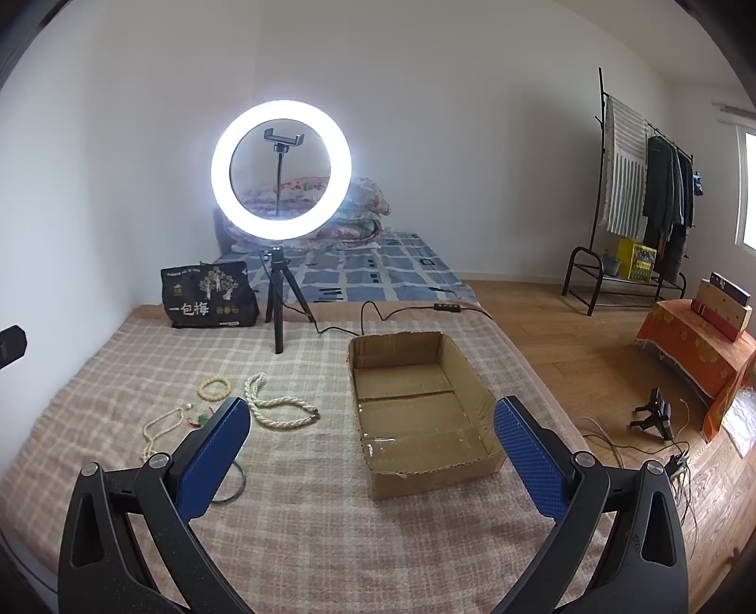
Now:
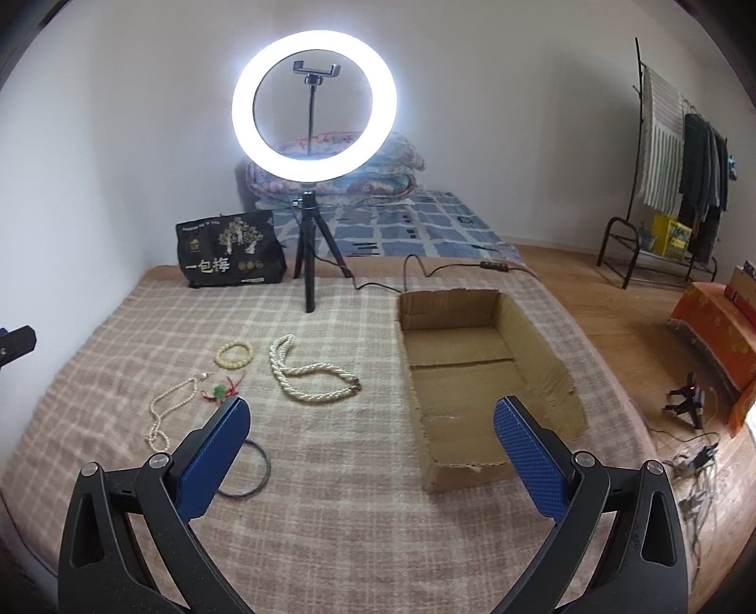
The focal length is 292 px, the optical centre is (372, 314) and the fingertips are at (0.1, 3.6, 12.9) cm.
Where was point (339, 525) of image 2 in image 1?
[301, 523]
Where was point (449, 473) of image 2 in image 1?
[382, 479]
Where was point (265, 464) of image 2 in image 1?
[242, 476]
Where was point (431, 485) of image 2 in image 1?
[373, 492]
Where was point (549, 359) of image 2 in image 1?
[481, 390]
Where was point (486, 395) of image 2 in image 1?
[427, 421]
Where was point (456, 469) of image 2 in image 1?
[387, 475]
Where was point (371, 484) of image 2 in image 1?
[327, 492]
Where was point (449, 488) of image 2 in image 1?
[390, 495]
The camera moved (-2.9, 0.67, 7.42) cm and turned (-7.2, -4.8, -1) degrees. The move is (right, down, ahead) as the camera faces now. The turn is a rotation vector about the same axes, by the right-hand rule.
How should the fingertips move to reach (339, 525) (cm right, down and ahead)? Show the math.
In image 1: (301, 523)
Lens distortion: too large to triangulate
Depth ≈ 20.1 cm
Right of the camera ≈ -2.8 cm
Down from the camera ≈ 18.2 cm
From the fingertips = (right, down, depth) − fingertips = (-2.8, 18.2, 20.1) − (0.1, 3.6, 12.9) = (-2.9, 14.6, 7.2) cm
Between the fingers? no
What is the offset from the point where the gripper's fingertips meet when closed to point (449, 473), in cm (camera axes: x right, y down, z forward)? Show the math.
In image 1: (382, 479)
Lens distortion: too large to triangulate
Depth ≈ 19.7 cm
Right of the camera ≈ 6.0 cm
Down from the camera ≈ 12.5 cm
From the fingertips = (right, down, depth) − fingertips = (6.0, 12.5, 19.7) − (0.1, 3.6, 12.9) = (5.9, 8.9, 6.8) cm
Between the fingers? no
